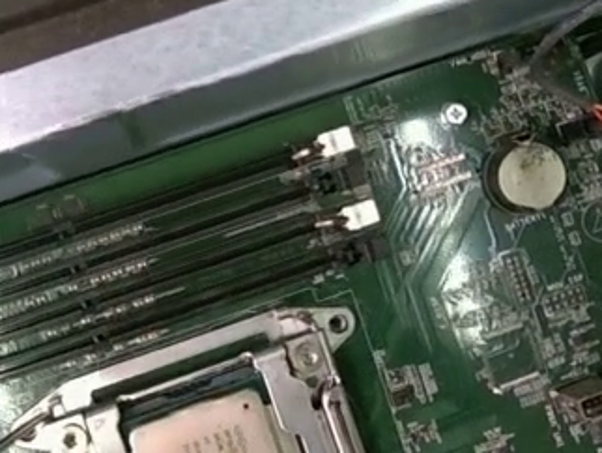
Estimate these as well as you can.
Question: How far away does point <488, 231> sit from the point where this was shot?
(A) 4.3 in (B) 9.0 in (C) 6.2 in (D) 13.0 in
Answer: B

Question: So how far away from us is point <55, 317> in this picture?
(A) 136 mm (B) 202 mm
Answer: B

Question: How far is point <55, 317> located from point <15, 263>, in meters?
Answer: 0.019 m

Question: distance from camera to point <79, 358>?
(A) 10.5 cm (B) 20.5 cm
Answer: B

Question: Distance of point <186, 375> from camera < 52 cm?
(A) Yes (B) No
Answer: A

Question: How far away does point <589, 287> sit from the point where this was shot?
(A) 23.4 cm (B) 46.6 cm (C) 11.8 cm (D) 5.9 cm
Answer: A

